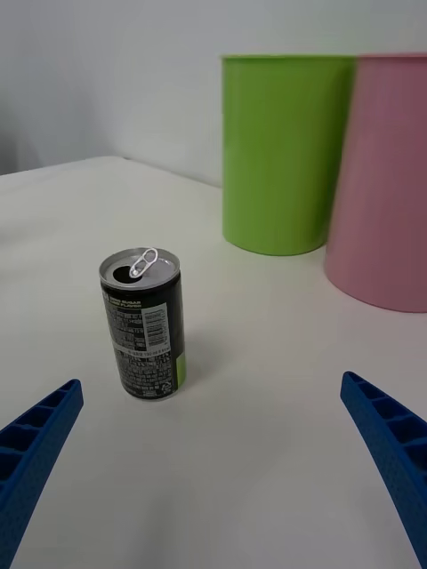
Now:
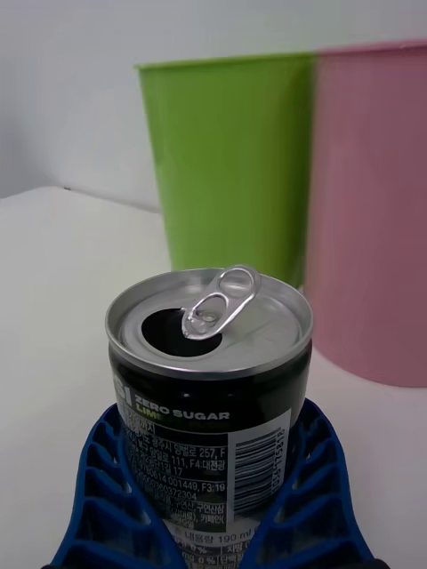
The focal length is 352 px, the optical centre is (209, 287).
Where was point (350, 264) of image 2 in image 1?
[364, 214]
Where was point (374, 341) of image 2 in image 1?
[376, 275]
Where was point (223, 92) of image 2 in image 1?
[285, 81]
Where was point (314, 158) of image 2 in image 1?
[346, 135]
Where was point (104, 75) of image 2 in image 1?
[176, 61]
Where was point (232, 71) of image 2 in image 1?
[293, 66]
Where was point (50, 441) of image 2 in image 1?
hidden
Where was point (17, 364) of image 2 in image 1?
hidden
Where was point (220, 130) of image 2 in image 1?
[278, 109]
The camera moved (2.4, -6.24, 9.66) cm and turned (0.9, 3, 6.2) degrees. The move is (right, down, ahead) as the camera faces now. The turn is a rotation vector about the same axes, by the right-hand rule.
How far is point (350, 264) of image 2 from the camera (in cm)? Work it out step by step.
Same point in image 1: (364, 214)
Lens distortion: small
Corrected for the turn = (364, 214) rotated by (-0.9, -3, -6.2) degrees = (334, 206)
Disparity in y = 206 − 264 = -58 px
Pixels from centre = 206 − 287 = -81 px
Depth = (focal length × move down − pixels from centre × move ahead) ÷ disparity = (352 × (-6.24) − (-81) × 9.66) ÷ (-58) = (-2196.48 − (-782.46)) ÷ (-58) = -1414.02 ÷ (-58) = 24.4 cm
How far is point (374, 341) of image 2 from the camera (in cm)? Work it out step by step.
Same point in image 1: (376, 275)
Lens distortion: small
Corrected for the turn = (376, 275) rotated by (-0.9, -3, -6.2) degrees = (352, 264)
Disparity in y = 264 − 341 = -77 px
Pixels from centre = 264 − 287 = -23 px
Depth = (focal length × move down − pixels from centre × move ahead) ÷ disparity = (352 × (-6.24) − (-23) × 9.66) ÷ (-77) = (-2196.48 − (-222.18)) ÷ (-77) = -1974.3 ÷ (-77) = 25.6 cm
